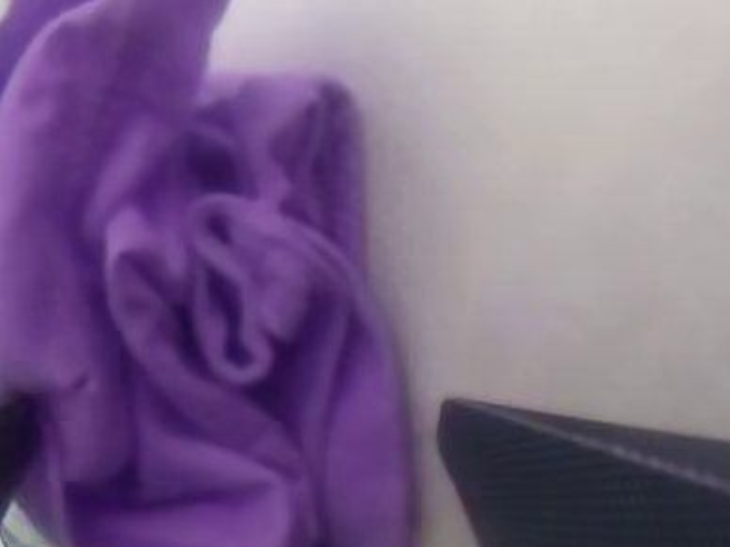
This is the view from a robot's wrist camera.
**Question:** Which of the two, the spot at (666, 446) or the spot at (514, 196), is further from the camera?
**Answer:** spot at (514, 196)

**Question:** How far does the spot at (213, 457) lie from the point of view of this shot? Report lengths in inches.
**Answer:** 3.7

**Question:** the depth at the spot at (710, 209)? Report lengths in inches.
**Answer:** 3.2

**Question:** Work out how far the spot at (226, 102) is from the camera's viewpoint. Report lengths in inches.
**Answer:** 3.9

